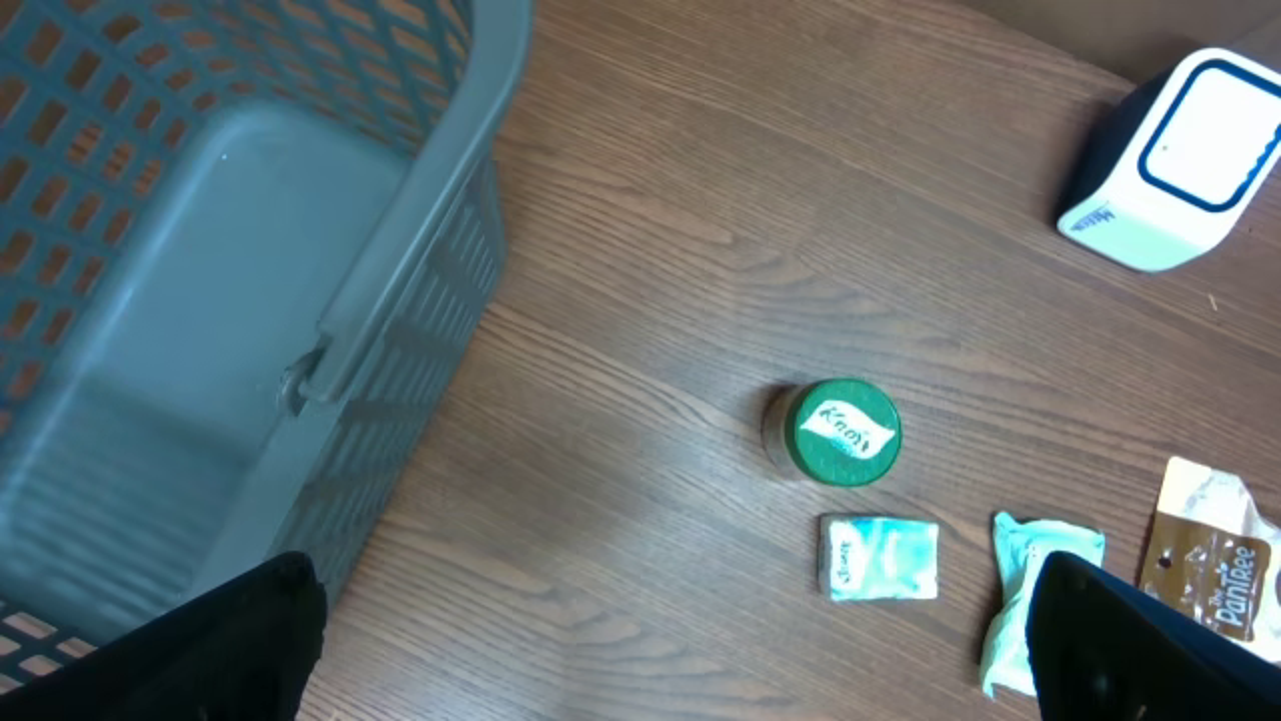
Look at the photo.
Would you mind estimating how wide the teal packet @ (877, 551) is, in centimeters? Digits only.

5.3

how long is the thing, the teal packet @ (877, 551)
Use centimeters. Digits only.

7.7

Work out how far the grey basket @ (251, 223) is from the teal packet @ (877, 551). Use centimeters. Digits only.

48.3

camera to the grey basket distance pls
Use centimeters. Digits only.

44.5

